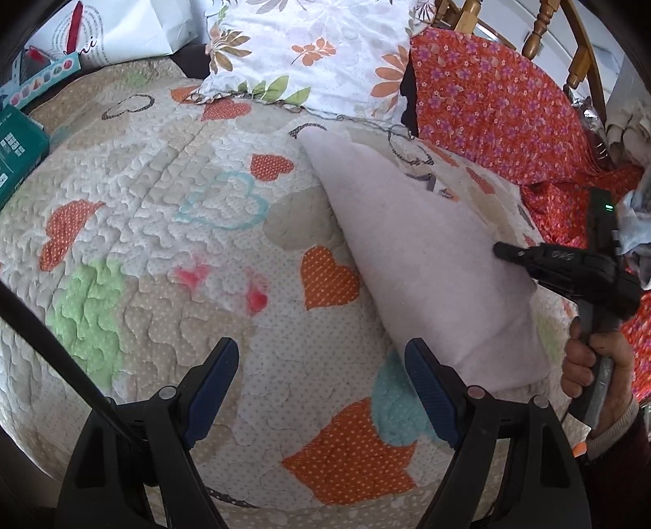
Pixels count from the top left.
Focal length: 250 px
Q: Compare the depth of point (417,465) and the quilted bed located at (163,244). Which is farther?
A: That would be the quilted bed located at (163,244).
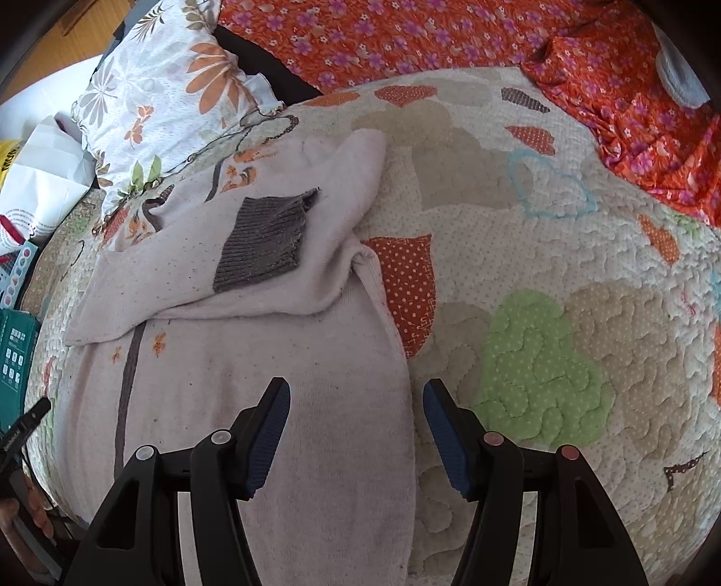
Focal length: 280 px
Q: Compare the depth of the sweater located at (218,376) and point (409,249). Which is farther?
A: That would be point (409,249).
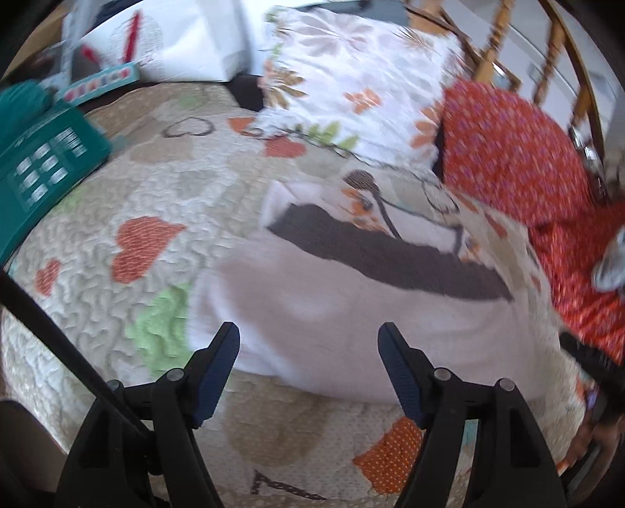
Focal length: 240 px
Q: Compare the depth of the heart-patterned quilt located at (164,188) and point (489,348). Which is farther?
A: That would be the heart-patterned quilt located at (164,188).
